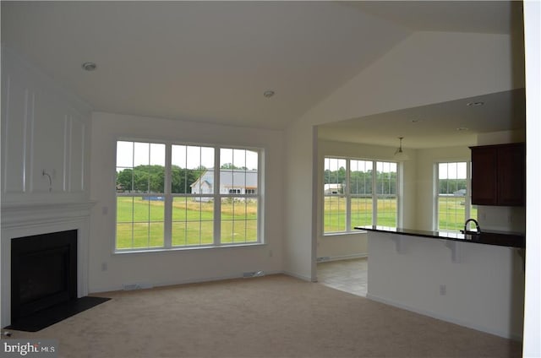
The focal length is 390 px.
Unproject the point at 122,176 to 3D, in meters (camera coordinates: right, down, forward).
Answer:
(-2.16, -0.04, 5.78)

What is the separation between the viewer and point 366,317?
15.1 ft

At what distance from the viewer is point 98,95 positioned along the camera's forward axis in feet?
16.8

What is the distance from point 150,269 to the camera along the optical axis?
230 inches

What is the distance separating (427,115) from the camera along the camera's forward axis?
5145 millimetres

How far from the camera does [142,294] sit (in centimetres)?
544

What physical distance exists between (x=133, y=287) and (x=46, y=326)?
1.67 meters

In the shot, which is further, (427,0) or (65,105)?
(65,105)

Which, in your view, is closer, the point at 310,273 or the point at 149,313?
the point at 149,313

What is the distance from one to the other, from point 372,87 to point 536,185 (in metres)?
4.81

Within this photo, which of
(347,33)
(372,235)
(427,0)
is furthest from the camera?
(372,235)

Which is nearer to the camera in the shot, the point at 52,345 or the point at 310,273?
the point at 52,345

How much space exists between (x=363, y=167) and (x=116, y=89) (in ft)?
18.5

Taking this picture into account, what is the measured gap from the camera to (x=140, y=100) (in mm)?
5363

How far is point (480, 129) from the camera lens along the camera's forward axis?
6262 mm

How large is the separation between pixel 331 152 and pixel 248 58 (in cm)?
391

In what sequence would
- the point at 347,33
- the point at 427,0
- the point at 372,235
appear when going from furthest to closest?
the point at 372,235, the point at 347,33, the point at 427,0

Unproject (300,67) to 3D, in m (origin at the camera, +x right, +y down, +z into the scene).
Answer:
(0.38, -1.43, 5.04)

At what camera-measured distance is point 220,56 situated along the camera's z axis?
460cm

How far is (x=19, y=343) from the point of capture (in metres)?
3.46

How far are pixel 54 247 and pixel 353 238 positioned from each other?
5.89 m

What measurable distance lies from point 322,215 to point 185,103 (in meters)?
3.82

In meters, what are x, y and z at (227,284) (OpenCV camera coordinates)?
(-0.65, 1.63, 6.04)
